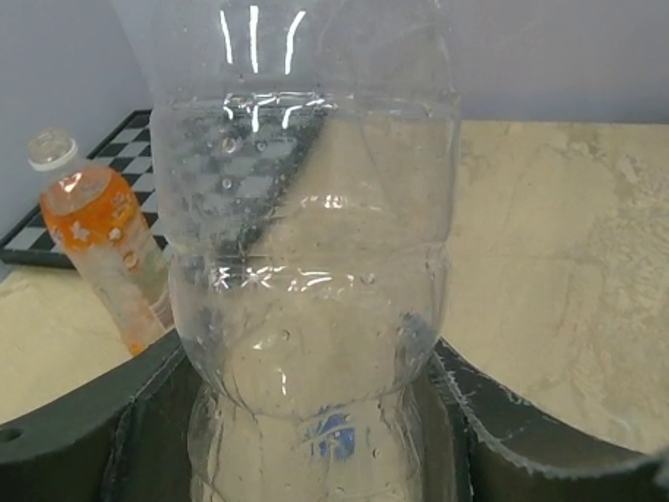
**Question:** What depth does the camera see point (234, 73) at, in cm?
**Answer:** About 8.8 cm

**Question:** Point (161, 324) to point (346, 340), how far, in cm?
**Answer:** About 39.3 cm

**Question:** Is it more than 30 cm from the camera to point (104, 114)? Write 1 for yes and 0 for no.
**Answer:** 1

